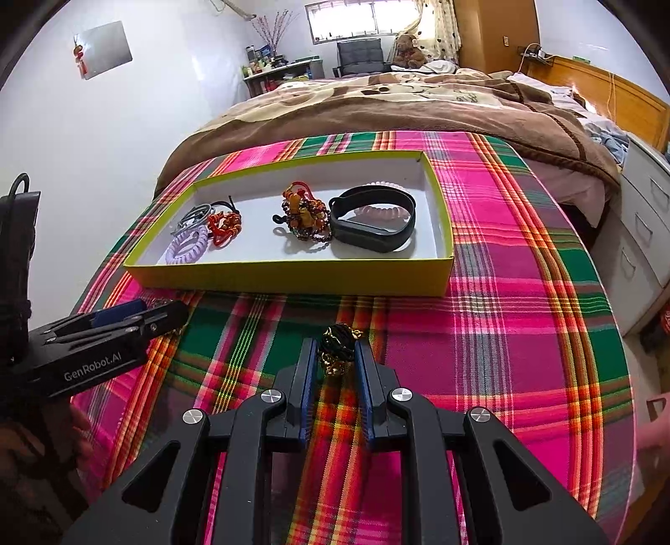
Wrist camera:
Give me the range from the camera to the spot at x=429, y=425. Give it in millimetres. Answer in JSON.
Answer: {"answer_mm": 61}
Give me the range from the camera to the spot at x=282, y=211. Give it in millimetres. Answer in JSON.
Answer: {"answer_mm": 239}
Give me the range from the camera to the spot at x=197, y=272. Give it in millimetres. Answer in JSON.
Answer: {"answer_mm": 168}
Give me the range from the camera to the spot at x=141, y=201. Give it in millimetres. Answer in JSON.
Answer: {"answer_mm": 1220}
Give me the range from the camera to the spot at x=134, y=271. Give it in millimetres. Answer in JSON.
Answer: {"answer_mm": 189}
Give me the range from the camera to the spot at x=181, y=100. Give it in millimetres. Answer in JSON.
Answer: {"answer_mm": 1314}
